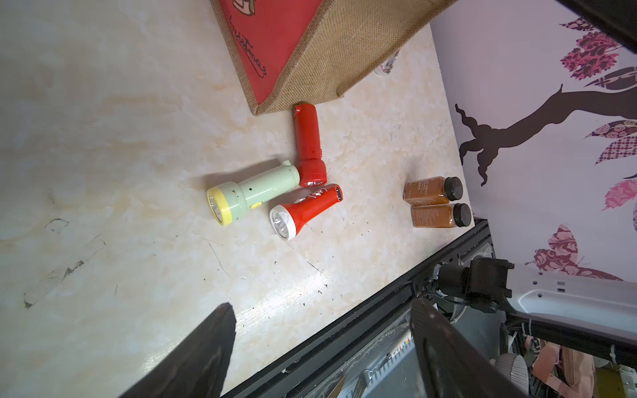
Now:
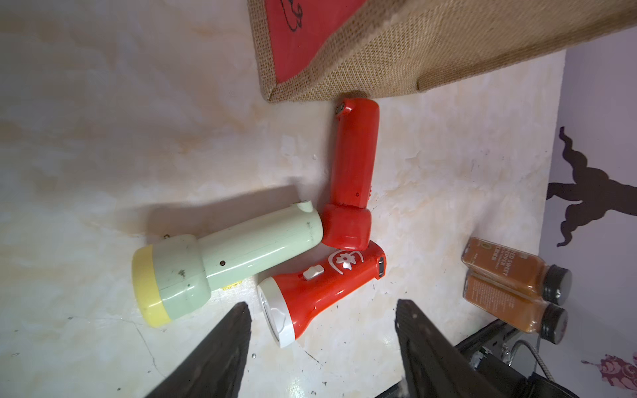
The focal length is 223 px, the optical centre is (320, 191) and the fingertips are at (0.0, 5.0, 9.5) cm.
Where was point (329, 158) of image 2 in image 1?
[294, 141]
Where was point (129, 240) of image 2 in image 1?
[198, 193]
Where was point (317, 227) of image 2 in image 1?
[295, 172]
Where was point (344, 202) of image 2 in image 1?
[307, 157]
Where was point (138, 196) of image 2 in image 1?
[199, 170]
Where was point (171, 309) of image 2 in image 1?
[233, 213]
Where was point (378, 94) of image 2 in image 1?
[314, 101]
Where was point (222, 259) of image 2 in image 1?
[250, 187]
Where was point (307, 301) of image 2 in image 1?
[298, 211]
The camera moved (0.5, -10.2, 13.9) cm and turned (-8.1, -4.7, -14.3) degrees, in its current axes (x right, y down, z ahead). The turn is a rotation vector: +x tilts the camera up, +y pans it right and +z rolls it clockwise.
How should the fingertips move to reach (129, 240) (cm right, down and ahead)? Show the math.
Same point in image 1: (198, 193)
Lens distortion: small
Corrected for the turn = (198, 193) rotated by (8.1, 4.7, 14.3) degrees = (226, 135)
Disparity in y = 135 - 240 = -105 px
Pixels from centre = 135 - 191 = -56 px
Depth = (focal length × move down - pixels from centre × move ahead) / disparity = (223 × (-10.2) - (-56) × 13.9) / (-105) = (-2274.6 - (-778.4)) / (-105) = -1496.2 / (-105) = 14.2 cm
Right of the camera ≈ -12.3 cm
Down from the camera ≈ 3.0 cm
From the fingertips = (right, down, depth) - fingertips = (-12.3, 3.0, 14.2) - (0.0, 5.0, 9.5) = (-12.3, -2.0, 4.7) cm
Between the fingers? no
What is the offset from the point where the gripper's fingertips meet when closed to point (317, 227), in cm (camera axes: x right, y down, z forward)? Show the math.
Same point in image 1: (295, 172)
Lens distortion: small
Corrected for the turn = (295, 172) rotated by (8.1, 4.7, 14.3) degrees = (322, 137)
Disparity in y = 137 - 227 = -90 px
Pixels from centre = 137 - 191 = -54 px
Depth = (focal length × move down - pixels from centre × move ahead) / disparity = (223 × (-10.2) - (-54) × 13.9) / (-90) = (-2274.6 - (-750.6)) / (-90) = -1524 / (-90) = 16.9 cm
Right of the camera = (x - centre x) × depth / focal length = (317 - 320) × 16.9 / 223 = -0.2 cm
Down from the camera = (y - centre y) × depth / focal length = (227 - 191) × 16.9 / 223 = 2.7 cm
From the fingertips = (right, down, depth) - fingertips = (-0.2, 2.7, 16.9) - (0.0, 5.0, 9.5) = (-0.2, -2.3, 7.4) cm
Between the fingers? no
